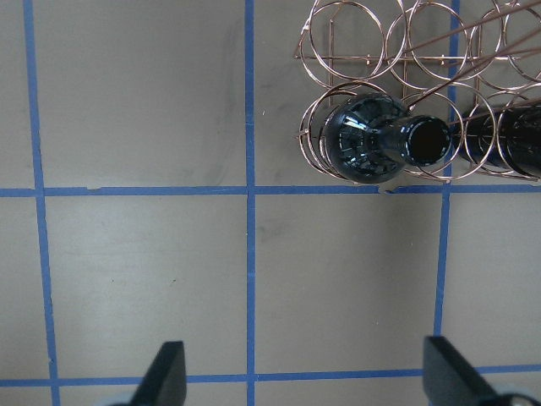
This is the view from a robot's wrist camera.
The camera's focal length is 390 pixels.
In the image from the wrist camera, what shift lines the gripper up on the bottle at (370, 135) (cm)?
right: 5.8, up: 9.5
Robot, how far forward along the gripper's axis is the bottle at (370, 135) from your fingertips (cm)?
12.9
